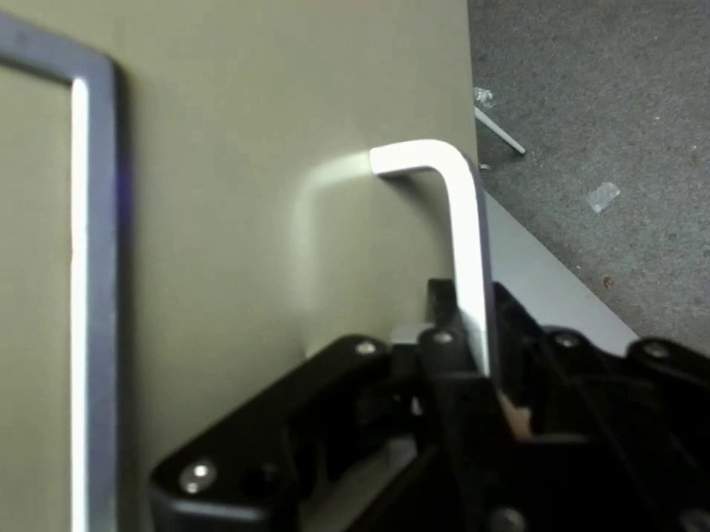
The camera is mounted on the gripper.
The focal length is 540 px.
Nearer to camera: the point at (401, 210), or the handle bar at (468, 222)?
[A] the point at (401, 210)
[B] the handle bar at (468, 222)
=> B
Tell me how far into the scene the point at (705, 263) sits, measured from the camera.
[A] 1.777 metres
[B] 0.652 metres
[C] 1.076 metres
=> C
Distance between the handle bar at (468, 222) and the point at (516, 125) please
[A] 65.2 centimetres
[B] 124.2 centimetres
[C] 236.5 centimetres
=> B
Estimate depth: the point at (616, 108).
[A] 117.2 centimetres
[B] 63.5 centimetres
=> A
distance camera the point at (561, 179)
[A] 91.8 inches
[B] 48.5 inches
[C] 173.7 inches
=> B
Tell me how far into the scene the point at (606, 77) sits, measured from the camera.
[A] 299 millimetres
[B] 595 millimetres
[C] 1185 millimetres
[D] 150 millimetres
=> C
